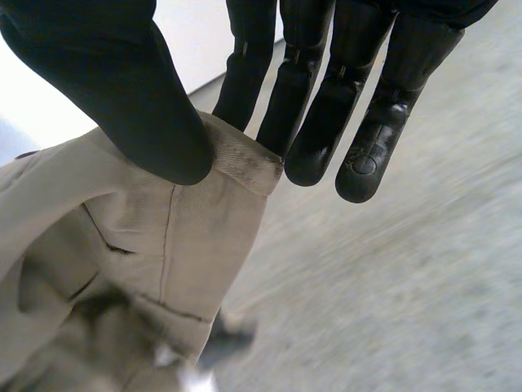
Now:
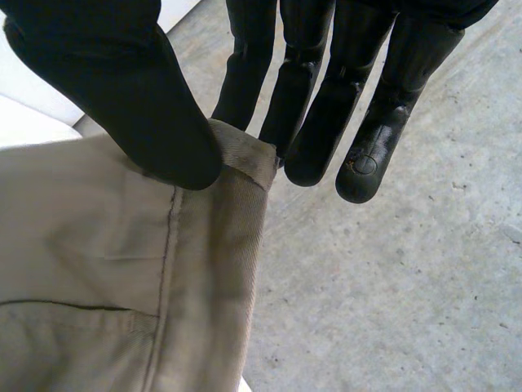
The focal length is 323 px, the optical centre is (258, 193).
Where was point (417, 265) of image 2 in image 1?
[488, 365]
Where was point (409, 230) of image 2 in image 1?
[482, 315]
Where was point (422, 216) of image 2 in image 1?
[502, 301]
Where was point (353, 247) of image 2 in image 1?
[404, 318]
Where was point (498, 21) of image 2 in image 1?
out of view
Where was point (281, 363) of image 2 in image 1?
out of view
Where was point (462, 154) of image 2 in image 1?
out of view
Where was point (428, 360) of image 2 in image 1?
out of view
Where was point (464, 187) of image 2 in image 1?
out of view
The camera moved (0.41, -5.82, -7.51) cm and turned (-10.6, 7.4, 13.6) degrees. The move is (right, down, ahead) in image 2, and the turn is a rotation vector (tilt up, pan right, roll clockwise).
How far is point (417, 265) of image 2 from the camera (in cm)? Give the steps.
In image 1: (488, 365)
Lens distortion: small
With the camera's turn undone = (488, 365) rotated by (10.6, -7.4, -13.6) degrees = (441, 240)
Shift in y = 240 - 265 = -25 px
Pixels from centre = 240 - 193 = 47 px
Depth = (focal length · move down - pixels from centre · move ahead) / shift = (323 · (-5.82) - 47 · (-7.51)) / (-25) = (-1879.86 - (-352.97)) / (-25) = -1526.89 / (-25) = 61.1 cm
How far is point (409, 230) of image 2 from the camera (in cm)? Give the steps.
In image 1: (482, 315)
Lens distortion: small
With the camera's turn undone = (482, 315) rotated by (10.6, -7.4, -13.6) degrees = (432, 200)
Shift in y = 200 - 230 = -30 px
Pixels from centre = 200 - 193 = 7 px
Depth = (focal length · move down - pixels from centre · move ahead) / shift = (323 · (-5.82) - 7 · (-7.51)) / (-30) = (-1879.86 - (-52.57)) / (-30) = -1827.29 / (-30) = 60.9 cm
